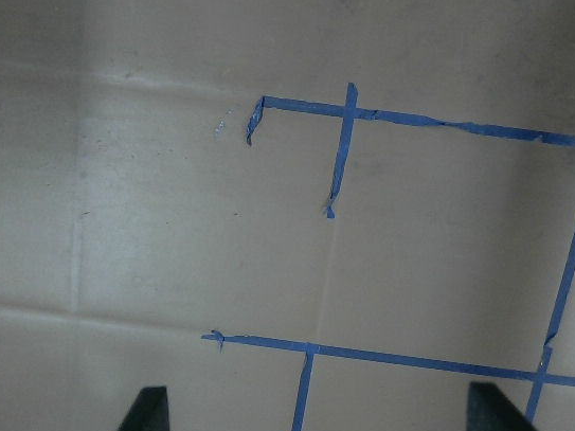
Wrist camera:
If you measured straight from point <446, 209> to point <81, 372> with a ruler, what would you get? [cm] Best guess: 41.2 centimetres.
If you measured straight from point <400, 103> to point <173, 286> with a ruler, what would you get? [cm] Best guess: 28.4 centimetres.
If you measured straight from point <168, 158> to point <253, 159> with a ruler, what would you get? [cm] Best guess: 8.1 centimetres.
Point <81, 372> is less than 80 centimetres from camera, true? Yes.
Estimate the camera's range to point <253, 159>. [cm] 46.9 centimetres, roughly.
